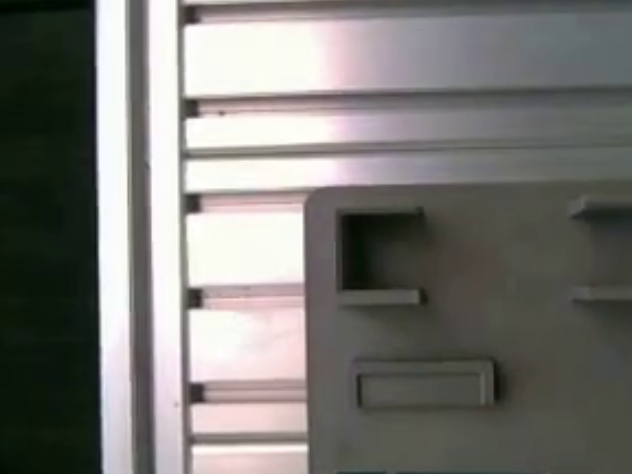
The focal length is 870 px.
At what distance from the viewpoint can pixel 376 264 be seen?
0.355m

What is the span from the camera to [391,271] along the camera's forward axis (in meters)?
0.354

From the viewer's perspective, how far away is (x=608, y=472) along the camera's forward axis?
33.9 cm

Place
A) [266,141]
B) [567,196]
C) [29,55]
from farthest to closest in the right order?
[29,55], [266,141], [567,196]

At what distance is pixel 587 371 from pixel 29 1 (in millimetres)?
1134

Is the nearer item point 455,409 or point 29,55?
point 455,409

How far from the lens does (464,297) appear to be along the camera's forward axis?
35.0cm

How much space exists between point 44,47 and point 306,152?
1018 millimetres

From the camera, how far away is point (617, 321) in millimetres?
341

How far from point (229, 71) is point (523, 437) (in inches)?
7.64

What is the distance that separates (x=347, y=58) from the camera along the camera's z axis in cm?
36.6

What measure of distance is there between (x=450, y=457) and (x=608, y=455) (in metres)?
0.064

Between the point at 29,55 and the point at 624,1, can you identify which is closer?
the point at 624,1

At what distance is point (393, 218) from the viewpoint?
355 millimetres

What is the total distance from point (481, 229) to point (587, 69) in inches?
3.16

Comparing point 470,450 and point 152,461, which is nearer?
point 470,450

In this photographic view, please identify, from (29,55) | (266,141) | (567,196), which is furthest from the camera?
(29,55)

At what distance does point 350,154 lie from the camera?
0.365 meters

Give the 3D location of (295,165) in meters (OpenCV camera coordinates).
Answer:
(-0.008, -0.030, 0.368)

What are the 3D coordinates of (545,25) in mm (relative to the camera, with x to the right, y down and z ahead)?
(96, -88, 356)

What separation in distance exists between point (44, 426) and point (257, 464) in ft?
3.185

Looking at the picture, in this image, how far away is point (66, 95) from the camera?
1277mm

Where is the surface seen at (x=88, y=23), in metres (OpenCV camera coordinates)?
(-0.318, -0.303, 1.277)
